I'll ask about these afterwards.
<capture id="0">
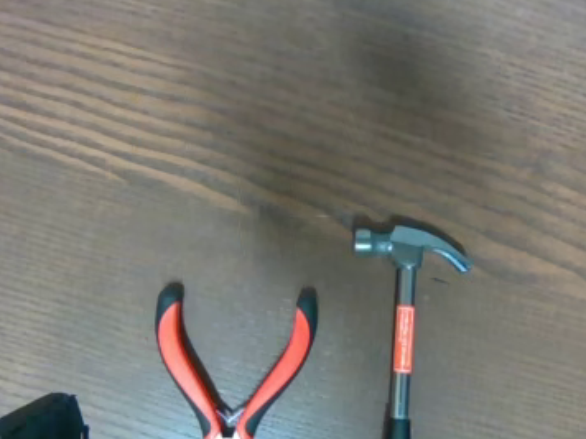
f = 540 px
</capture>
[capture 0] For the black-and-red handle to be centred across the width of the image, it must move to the left.
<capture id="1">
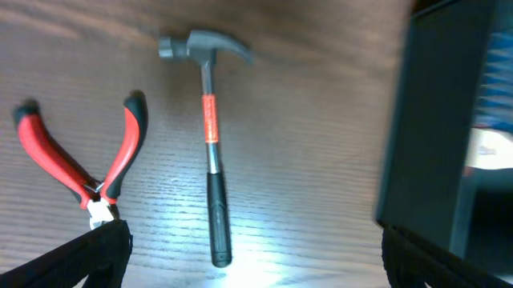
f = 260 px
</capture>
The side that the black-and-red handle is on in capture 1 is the left.
